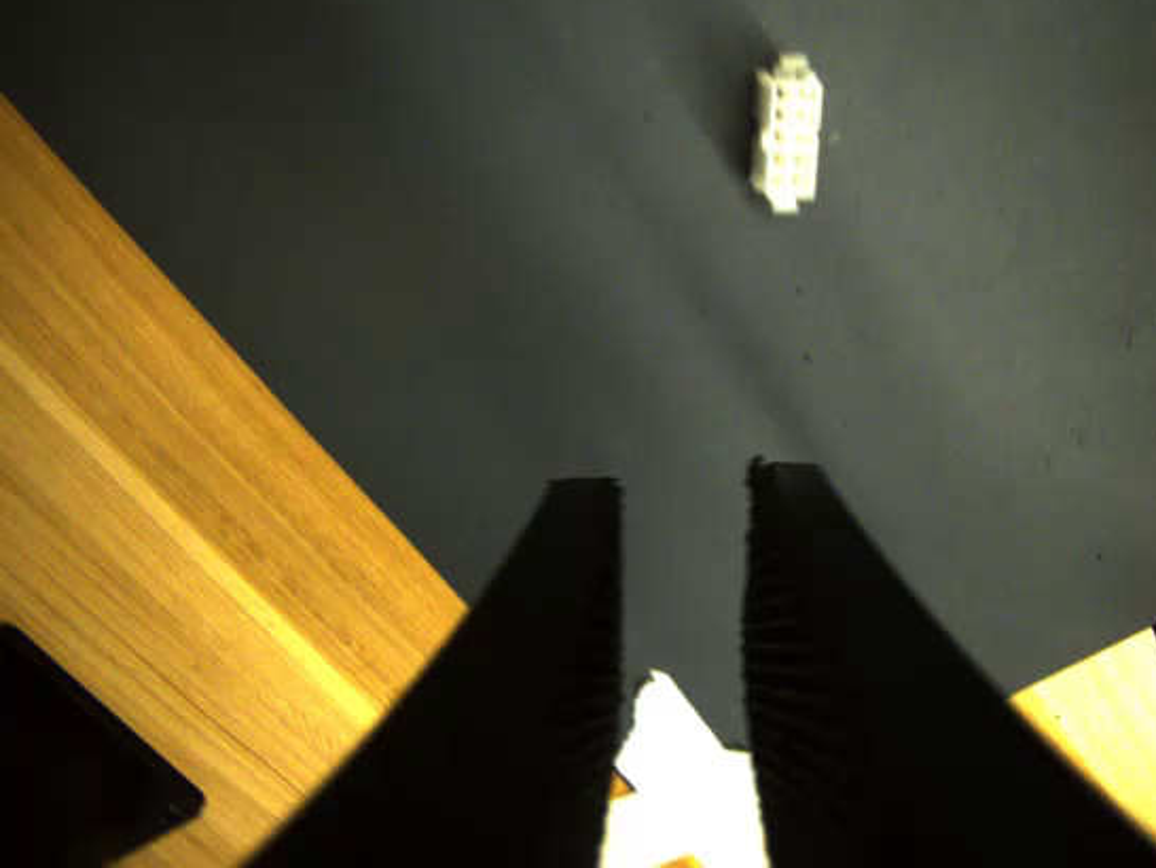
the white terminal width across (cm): 1.2
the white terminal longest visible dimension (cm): 3.3
